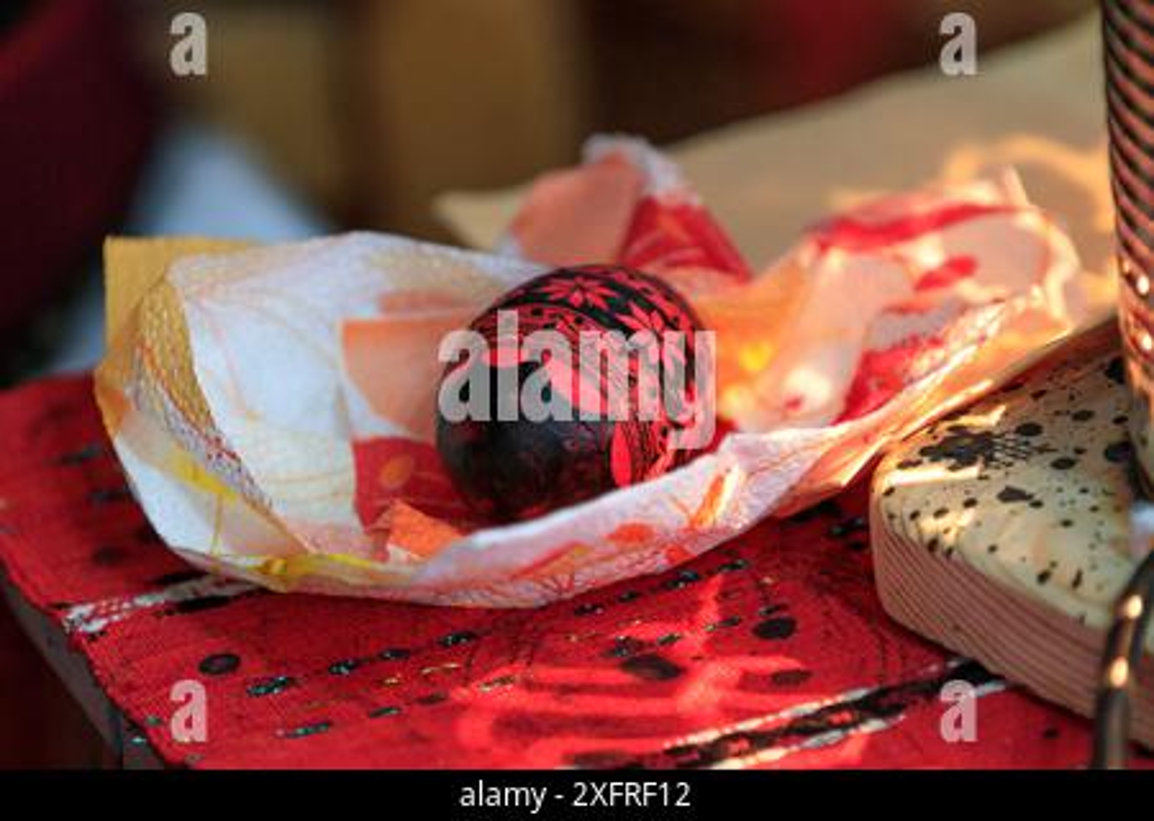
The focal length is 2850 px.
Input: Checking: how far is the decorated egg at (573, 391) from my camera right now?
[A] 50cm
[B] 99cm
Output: A
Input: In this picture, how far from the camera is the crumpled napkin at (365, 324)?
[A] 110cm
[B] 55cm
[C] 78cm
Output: B
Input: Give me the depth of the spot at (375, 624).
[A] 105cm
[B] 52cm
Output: B
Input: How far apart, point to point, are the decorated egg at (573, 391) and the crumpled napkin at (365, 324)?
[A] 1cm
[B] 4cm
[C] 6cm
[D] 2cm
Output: C
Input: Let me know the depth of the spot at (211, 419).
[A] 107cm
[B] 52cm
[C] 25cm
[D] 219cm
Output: B
